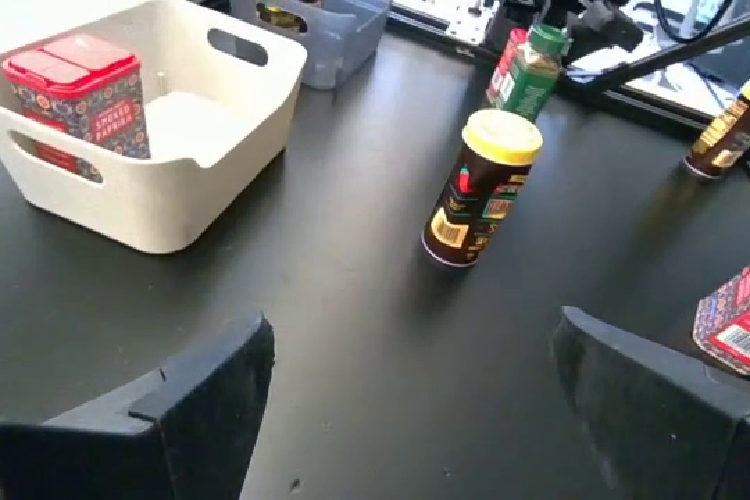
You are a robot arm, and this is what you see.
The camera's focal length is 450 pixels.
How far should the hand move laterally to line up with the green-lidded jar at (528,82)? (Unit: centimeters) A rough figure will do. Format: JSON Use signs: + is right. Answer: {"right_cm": 15}
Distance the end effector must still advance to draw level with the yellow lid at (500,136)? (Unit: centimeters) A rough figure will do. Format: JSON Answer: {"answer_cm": 19}
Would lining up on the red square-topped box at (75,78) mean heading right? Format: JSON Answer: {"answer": false}
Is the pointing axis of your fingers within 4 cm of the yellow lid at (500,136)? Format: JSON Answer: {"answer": false}
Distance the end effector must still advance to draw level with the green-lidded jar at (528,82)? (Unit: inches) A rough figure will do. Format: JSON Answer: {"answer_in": 16}
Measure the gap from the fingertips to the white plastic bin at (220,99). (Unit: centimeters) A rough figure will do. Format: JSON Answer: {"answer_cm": 37}
